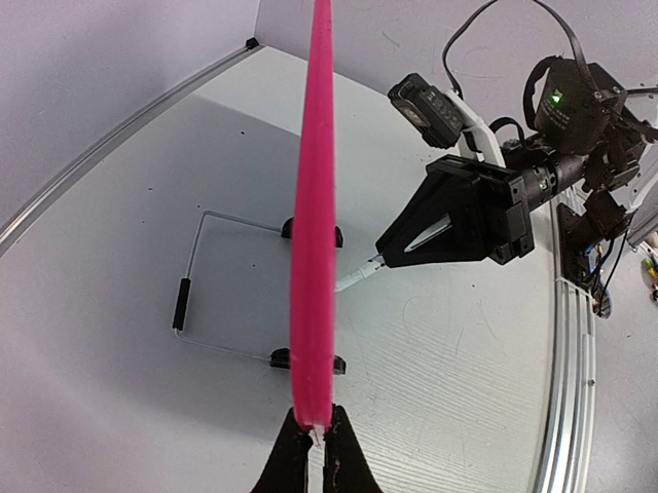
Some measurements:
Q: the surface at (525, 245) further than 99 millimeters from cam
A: Yep
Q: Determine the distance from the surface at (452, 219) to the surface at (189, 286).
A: Approx. 26.6 centimeters
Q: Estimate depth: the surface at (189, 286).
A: Approx. 35.2 centimeters
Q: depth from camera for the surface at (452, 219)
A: Approx. 25.2 centimeters
